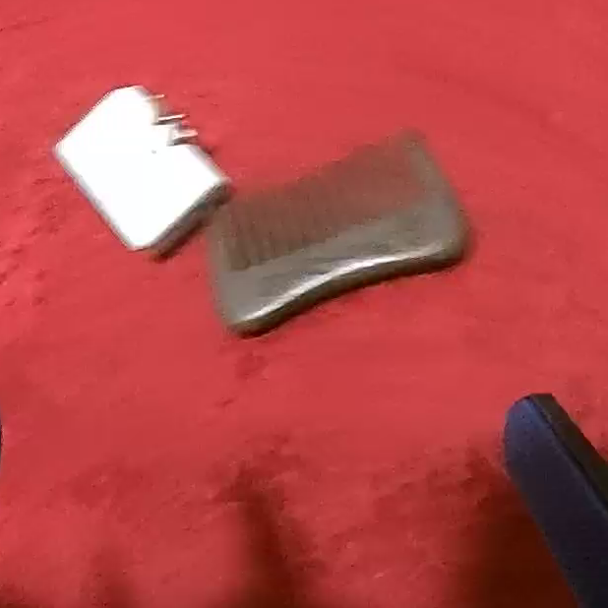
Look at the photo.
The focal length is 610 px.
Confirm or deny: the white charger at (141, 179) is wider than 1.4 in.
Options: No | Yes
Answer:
Yes
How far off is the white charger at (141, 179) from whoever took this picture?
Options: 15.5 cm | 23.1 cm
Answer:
23.1 cm
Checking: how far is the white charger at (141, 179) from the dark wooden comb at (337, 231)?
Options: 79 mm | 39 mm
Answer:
79 mm
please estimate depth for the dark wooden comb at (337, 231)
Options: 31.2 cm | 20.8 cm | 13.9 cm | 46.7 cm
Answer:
20.8 cm
